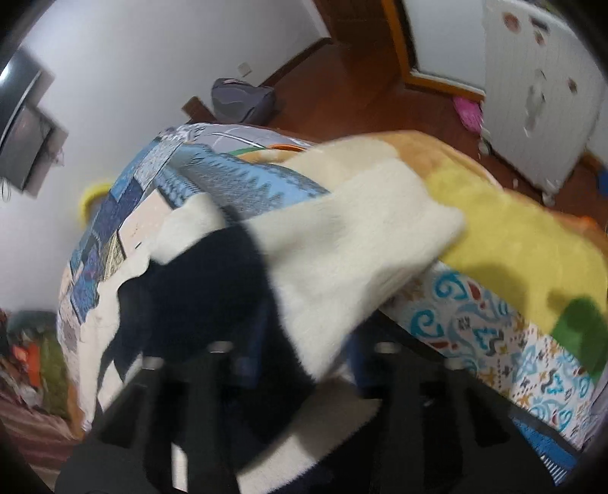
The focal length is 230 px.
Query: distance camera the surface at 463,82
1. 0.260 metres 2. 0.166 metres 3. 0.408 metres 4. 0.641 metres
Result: 4
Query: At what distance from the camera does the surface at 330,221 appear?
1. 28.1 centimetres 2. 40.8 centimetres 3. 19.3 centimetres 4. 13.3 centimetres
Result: 4
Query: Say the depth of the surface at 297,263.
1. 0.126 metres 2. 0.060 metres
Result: 1
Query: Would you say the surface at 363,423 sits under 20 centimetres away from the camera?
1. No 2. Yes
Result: 2
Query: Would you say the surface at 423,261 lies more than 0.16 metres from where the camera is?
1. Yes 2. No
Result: 2
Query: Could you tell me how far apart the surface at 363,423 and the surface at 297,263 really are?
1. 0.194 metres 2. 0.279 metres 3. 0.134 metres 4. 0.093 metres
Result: 4
